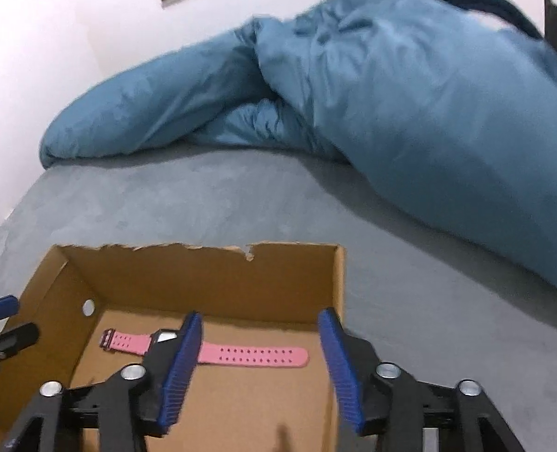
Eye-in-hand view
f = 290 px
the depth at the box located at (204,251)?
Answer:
About 21.5 cm.
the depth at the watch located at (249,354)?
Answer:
About 23.8 cm.
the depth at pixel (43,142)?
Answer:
About 73.2 cm.
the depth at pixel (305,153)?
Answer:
About 50.4 cm.
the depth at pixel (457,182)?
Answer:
About 22.0 cm.
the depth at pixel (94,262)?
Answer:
About 25.8 cm.
